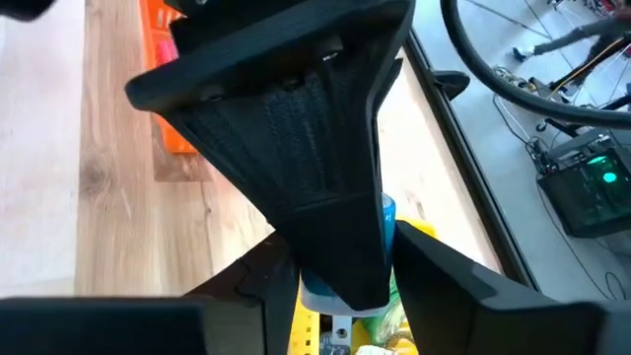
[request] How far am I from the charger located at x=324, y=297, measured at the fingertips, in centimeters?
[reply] about 2.2 centimeters
